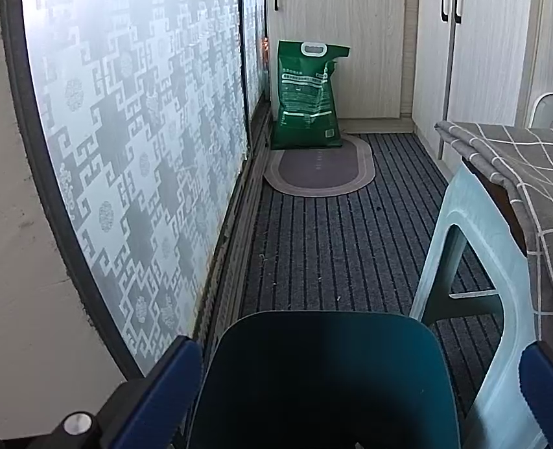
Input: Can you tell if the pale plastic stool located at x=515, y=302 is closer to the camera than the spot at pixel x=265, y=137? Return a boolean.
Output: True
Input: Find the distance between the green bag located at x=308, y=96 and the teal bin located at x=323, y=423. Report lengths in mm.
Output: 1198
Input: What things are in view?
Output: There's a patterned frosted panel, a green bag, a mat, pale cupboards, a plastic stool, a checked cloth and a dark teal container.
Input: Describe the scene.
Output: This is a narrow indoor passage with a dark striped floor, a patterned frosted panel on the left and pale cupboards at the far end. A green bag stands by a rounded mat near the cupboards, and a pale blue plastic stool is on the right by a surface with a checked cloth. A dark teal container fills the bottom of the view, between blue gripper parts.
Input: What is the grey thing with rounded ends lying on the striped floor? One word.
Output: Mat
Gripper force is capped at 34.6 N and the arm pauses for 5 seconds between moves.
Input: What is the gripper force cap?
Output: 34.6 N
